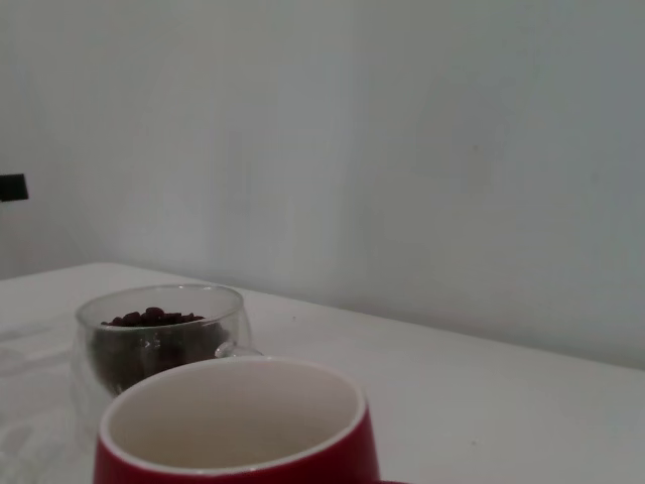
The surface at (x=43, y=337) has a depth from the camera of 22 inches.
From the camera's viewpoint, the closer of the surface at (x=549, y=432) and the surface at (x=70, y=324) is the surface at (x=549, y=432).
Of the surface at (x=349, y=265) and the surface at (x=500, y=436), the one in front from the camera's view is the surface at (x=500, y=436).
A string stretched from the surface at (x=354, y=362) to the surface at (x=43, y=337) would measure 11 inches.
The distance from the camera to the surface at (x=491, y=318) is 20 inches.
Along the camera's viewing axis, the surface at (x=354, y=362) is 19 inches out.
